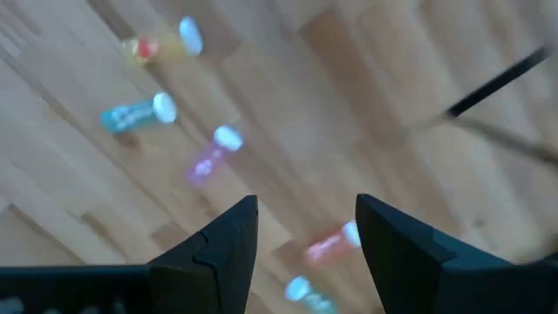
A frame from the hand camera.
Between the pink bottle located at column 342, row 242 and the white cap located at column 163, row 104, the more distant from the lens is the pink bottle.
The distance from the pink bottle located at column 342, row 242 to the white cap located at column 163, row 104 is 25 centimeters.
